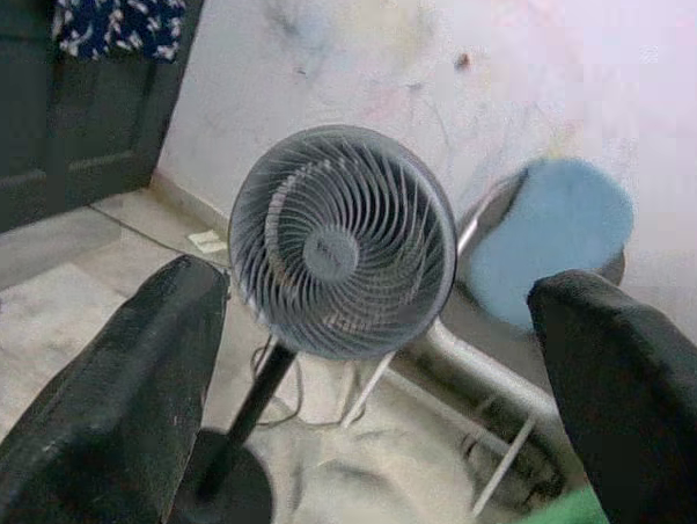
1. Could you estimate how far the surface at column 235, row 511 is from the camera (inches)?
~34.6 in
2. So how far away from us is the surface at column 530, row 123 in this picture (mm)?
~1215 mm
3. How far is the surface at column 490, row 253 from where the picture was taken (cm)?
~120.5 cm
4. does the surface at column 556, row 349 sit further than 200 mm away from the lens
no
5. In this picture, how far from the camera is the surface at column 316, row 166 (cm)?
~50.2 cm
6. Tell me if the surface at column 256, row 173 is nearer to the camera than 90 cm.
yes
